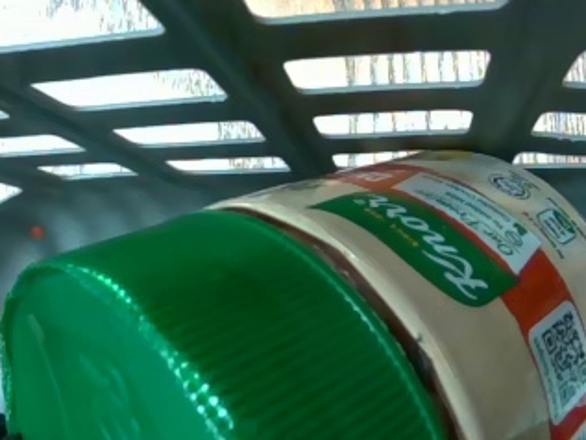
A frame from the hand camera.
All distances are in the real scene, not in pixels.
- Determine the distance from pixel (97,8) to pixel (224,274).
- ~3.1 cm
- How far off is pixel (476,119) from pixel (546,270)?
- About 2.6 cm, straight-line.
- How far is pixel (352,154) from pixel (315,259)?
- Estimated: 5.0 cm.
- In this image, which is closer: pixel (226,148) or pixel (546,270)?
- That would be pixel (546,270).
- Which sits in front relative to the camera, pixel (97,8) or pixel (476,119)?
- It looks like pixel (97,8) is nearer.
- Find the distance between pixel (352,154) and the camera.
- 11.7 cm, roughly.
